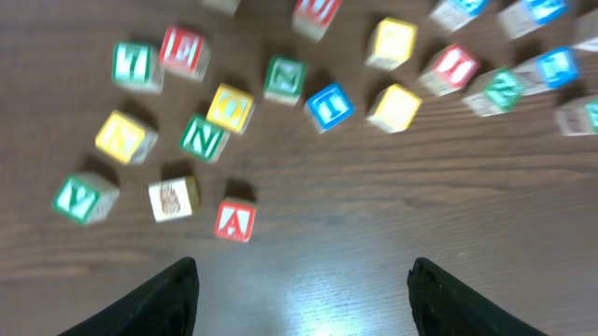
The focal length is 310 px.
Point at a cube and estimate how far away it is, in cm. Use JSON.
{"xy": [86, 199], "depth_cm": 24.3}
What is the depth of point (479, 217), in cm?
30.1
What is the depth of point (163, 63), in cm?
24.9
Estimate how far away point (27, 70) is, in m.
0.266
